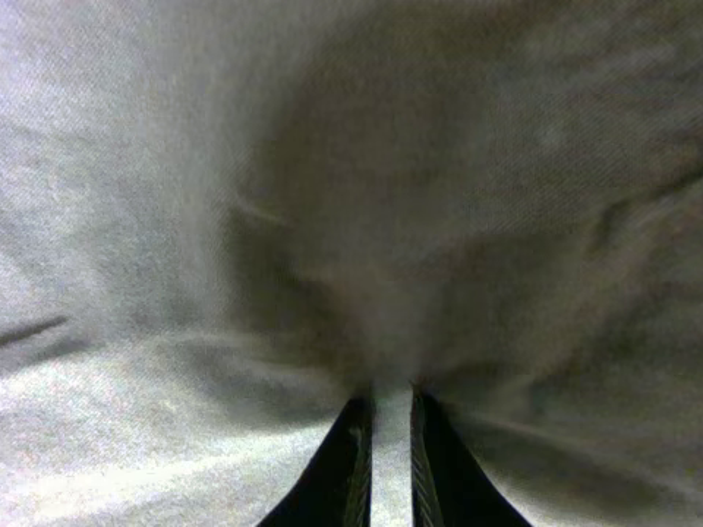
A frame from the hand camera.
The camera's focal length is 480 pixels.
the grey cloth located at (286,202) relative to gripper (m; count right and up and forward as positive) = (-0.018, 0.045, 0.010)
